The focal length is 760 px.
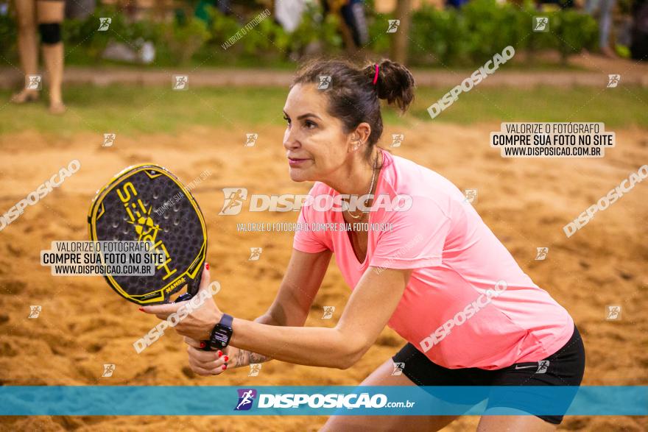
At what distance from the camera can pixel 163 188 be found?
233cm

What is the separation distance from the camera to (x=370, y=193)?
247cm

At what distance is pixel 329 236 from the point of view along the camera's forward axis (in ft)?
8.58

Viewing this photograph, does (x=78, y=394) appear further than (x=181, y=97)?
No

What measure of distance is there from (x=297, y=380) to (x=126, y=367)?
2.81 feet

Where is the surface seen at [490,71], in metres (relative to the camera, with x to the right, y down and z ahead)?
(2.35, -2.04, 10.70)

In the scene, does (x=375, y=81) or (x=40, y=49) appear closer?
(x=375, y=81)

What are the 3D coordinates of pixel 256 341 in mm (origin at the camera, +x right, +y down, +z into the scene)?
(-198, 370, 2238)

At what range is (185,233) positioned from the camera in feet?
7.78

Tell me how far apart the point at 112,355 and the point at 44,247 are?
1.46m

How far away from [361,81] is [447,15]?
879 centimetres

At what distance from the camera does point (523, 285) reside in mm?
2502

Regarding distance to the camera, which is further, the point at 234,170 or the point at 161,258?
the point at 234,170

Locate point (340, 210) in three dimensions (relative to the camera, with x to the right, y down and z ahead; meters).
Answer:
(0.05, -0.02, 2.52)

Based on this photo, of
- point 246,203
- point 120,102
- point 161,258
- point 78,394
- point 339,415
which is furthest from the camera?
point 120,102

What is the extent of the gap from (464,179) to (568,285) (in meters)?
1.89

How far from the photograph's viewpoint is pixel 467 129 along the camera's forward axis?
8.33 metres

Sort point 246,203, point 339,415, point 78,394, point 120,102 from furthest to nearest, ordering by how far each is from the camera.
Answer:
1. point 120,102
2. point 246,203
3. point 78,394
4. point 339,415

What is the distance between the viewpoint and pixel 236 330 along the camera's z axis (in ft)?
7.27

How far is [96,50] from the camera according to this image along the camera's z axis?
31.2 feet

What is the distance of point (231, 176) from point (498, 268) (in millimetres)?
4191

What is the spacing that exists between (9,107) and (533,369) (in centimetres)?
659

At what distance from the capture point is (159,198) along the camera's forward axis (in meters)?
2.32
